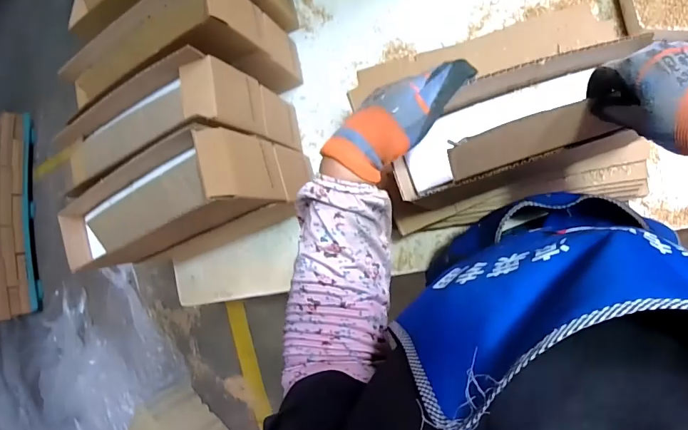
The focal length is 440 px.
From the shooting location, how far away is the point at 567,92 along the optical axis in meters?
0.41

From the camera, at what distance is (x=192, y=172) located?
18.84 inches

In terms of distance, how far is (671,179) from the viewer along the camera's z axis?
0.55m

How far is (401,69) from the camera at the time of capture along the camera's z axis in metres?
0.59

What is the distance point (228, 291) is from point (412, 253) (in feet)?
1.16

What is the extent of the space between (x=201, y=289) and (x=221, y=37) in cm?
48.2

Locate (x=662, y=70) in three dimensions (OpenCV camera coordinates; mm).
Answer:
(197, -102, 218)

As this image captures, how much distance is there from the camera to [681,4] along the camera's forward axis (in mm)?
486

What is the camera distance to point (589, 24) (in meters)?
0.51

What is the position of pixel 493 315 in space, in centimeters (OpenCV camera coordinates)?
(8.9, 6.1, 24.9)

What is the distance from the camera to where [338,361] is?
14.23 inches

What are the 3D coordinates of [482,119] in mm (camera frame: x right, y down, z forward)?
(143, -103, 441)

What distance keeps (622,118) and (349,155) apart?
21.0cm

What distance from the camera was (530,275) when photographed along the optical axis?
0.25 m

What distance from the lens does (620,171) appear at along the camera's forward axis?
50.4 centimetres
